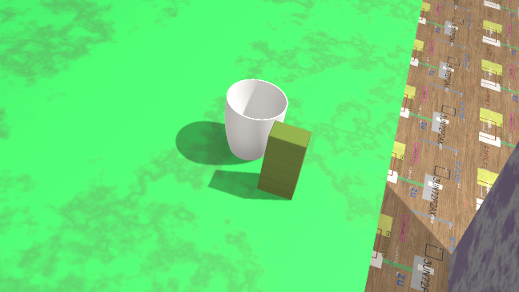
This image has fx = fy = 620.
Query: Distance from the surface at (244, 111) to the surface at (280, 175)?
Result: 0.113 m
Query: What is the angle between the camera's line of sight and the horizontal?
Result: 44°
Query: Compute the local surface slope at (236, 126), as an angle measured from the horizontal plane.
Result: 87°
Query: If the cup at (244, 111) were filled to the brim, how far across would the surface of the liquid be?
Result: 0.070 m
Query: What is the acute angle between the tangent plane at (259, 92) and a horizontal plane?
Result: 87°
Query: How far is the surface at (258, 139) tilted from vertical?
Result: 7°
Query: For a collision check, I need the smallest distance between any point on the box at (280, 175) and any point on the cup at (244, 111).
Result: 0.010 m
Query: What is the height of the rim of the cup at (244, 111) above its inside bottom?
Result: 0.077 m
